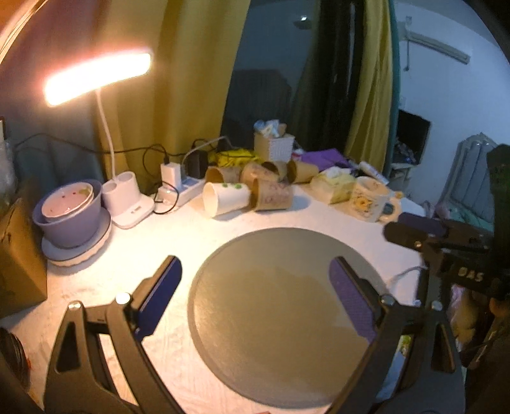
Report the longest visible dimension of the white cup at pixel (222, 197). Give it in mm. Say it as you would aloud.
one hundred two millimetres
How wide should I open the fingers to get around the white cup at pixel (222, 197)? Give it in mm. Say it as you would aloud.
fifty-nine millimetres
What's the z-distance of the white cup at pixel (222, 197) from the camera? Give it in mm. Say it as you would aloud.
three hundred seventy-one millimetres
